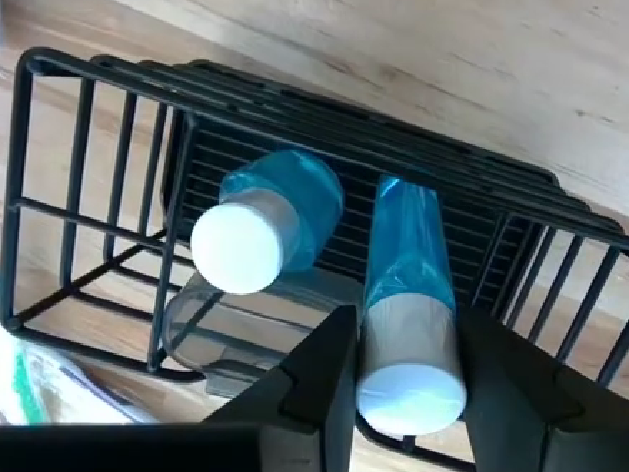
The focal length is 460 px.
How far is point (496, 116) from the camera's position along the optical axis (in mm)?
177

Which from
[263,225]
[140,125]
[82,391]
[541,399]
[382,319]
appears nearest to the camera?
[541,399]

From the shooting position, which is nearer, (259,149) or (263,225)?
(263,225)

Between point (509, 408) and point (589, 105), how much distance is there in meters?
0.148

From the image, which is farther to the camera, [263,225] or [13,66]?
[13,66]

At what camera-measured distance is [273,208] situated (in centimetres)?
12.1

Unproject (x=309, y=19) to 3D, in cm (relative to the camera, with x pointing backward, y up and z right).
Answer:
(-18.1, 8.3, -0.1)

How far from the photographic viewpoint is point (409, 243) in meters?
0.112

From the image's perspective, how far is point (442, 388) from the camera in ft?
0.264

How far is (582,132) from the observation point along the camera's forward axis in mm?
172

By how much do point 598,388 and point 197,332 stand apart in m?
0.099

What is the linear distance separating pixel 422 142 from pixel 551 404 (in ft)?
0.438

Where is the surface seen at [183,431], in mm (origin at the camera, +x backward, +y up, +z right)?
(-36, -15, -10)

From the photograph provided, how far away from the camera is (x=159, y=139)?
19.6cm

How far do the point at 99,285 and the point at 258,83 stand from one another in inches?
4.91

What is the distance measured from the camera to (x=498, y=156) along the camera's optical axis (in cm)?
17.8

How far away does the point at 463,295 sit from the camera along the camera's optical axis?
7.62 inches

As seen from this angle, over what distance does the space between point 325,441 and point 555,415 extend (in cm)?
3.0

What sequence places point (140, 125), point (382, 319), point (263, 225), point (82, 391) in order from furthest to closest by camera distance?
point (82, 391), point (140, 125), point (263, 225), point (382, 319)

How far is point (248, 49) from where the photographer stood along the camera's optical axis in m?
0.189

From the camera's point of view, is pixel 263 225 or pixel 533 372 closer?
pixel 533 372

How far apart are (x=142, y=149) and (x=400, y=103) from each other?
0.367 ft

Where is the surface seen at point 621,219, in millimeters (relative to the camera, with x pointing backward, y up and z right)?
(-178, 7, 127)
